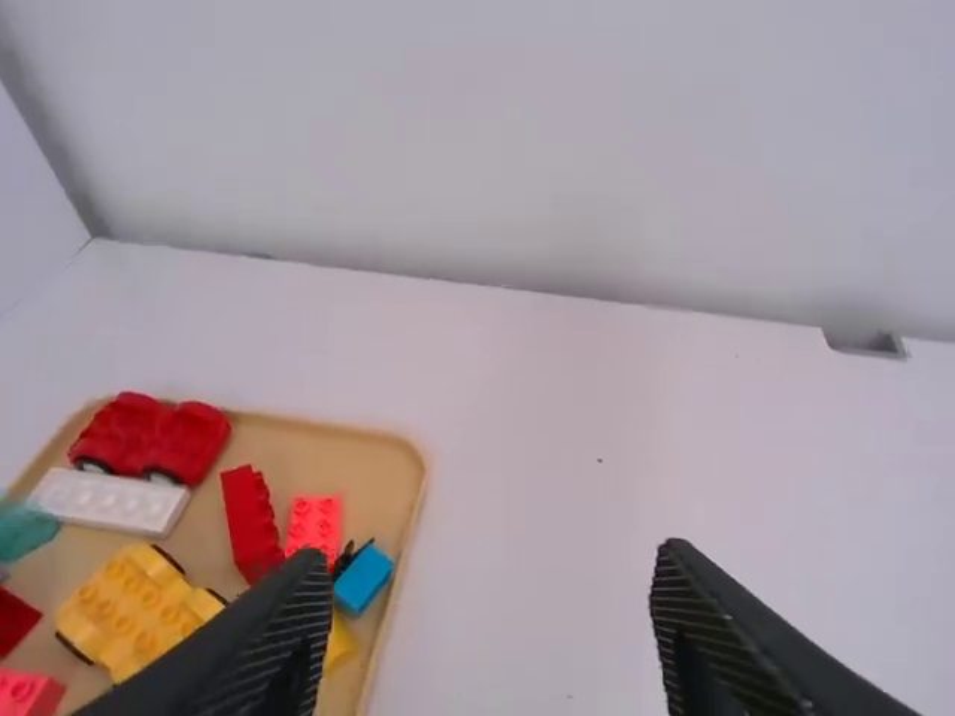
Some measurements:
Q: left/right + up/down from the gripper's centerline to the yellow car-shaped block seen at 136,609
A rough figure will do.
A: You'd go 19 cm to the left and 18 cm down.
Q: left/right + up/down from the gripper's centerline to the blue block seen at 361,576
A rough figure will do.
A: You'd go 7 cm to the left and 18 cm down.
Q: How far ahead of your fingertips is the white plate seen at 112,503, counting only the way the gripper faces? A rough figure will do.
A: Roughly 22 cm ahead of the tips.
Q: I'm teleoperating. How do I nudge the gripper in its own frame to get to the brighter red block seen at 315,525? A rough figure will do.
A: Measured from the fingertips in gripper coordinates, the brighter red block seen at 315,525 lies 11 cm to the left, 18 cm down and 21 cm forward.
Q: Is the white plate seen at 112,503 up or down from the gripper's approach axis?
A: For pointing at the white plate seen at 112,503, the required vertical shift in the gripper frame is down.
